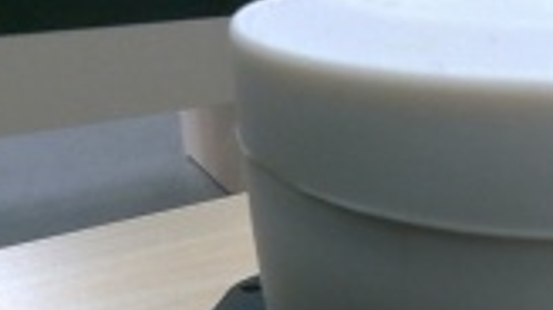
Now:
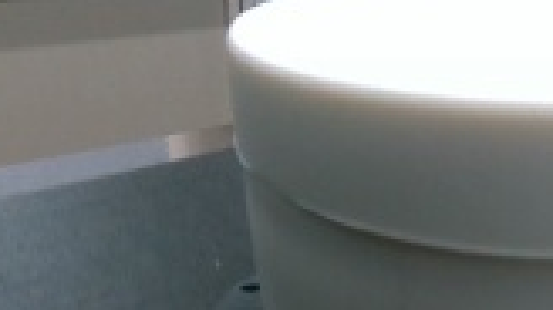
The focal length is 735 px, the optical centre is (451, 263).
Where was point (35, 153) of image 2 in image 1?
[46, 121]
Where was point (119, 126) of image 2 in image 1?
[131, 96]
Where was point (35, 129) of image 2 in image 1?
[46, 96]
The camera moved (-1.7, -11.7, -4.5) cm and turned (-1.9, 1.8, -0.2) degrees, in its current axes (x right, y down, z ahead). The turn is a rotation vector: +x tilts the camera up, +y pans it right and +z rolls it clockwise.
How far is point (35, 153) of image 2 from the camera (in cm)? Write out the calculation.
In image 1: (46, 121)
Lens distortion: small
Without the rotation = (46, 121) rotated by (1.9, -1.8, 0.2) degrees = (13, 91)
Shift in y = 91 - 153 = -62 px
Pixels from centre = 91 - 263 = -172 px
Depth = (focal length * move down - pixels from centre * move ahead) / shift = (735 * (-11.7) - (-172) * (-4.5)) / (-62) = (-8599.5 - 774) / (-62) = -9373.5 / (-62) = 151.2 cm
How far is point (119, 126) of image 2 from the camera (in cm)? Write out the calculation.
In image 1: (131, 96)
Lens distortion: small
Without the rotation = (131, 96) rotated by (1.9, -1.8, 0.2) degrees = (101, 66)
Shift in y = 66 - 126 = -60 px
Pixels from centre = 66 - 263 = -197 px
Depth = (focal length * move down - pixels from centre * move ahead) / shift = (735 * (-11.7) - (-197) * (-4.5)) / (-60) = (-8599.5 - 886.5) / (-60) = -9486 / (-60) = 158.1 cm
